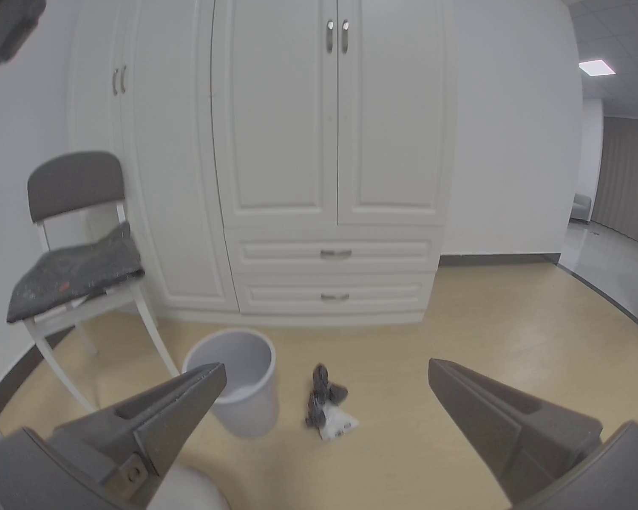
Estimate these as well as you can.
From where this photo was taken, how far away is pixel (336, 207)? Estimated at 28.0 inches.
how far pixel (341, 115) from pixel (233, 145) ~13.6 inches
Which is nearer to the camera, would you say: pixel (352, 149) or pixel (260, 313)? It looks like pixel (352, 149) is nearer.
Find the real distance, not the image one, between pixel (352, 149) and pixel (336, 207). About 7.6 inches.
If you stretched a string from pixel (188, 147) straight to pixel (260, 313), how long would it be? roughly 27.1 inches
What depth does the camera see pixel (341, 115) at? Roughly 23.3 inches from the viewpoint.
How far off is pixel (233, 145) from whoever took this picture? About 24.7 inches.
